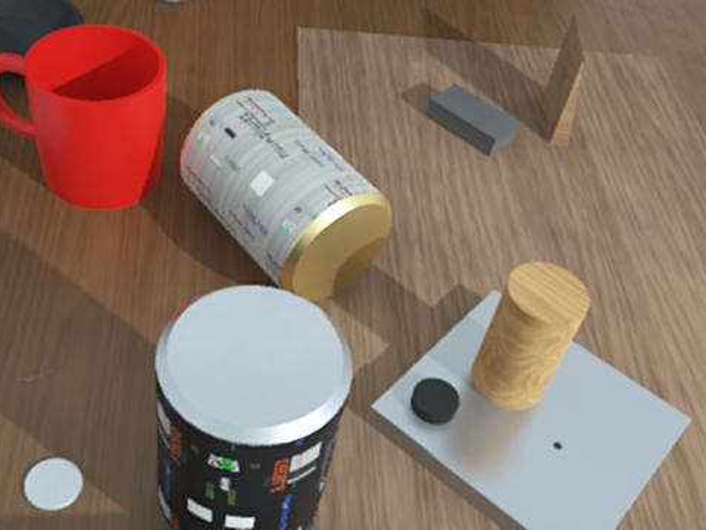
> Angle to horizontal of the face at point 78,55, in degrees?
89°
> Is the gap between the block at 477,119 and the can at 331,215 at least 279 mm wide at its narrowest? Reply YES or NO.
NO
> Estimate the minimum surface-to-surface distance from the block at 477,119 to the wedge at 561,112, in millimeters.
26 mm
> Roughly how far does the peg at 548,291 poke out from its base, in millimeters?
68 mm
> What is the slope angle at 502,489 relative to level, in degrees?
0°
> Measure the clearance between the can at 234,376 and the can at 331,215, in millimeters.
72 mm
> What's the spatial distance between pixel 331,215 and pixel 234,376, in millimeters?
146 mm
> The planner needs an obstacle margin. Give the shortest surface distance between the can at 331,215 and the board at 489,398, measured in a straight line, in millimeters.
58 mm
